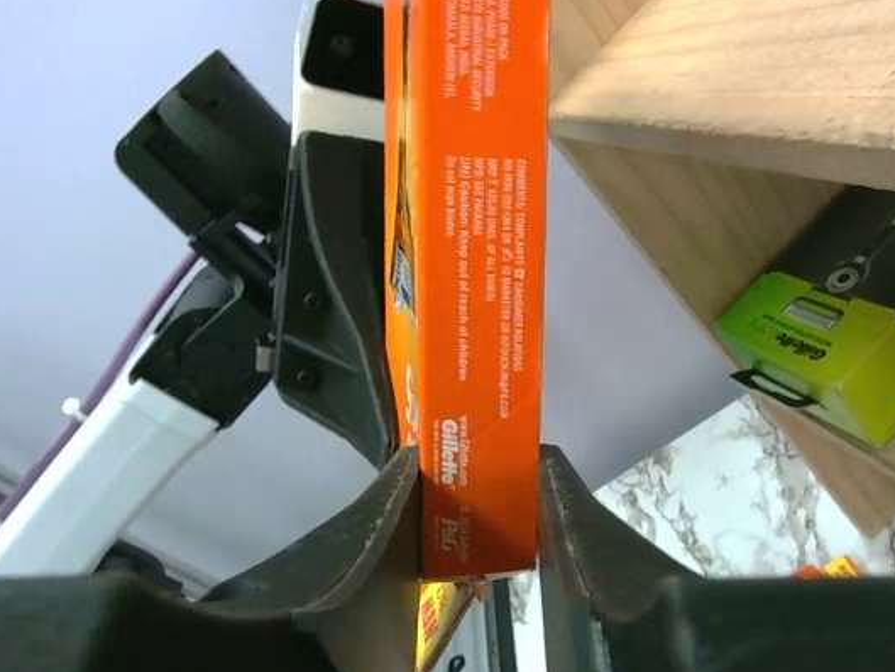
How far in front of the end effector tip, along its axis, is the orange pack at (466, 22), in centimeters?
The orange pack at (466, 22): 3.8 cm.
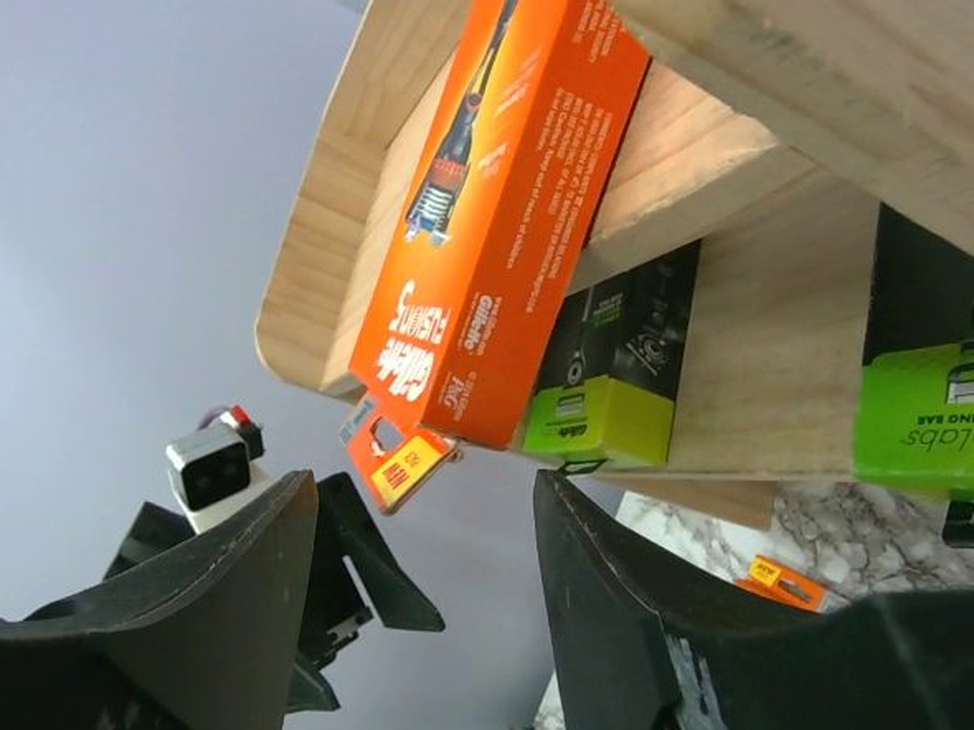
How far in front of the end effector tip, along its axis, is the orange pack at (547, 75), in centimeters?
The orange pack at (547, 75): 6.6 cm.
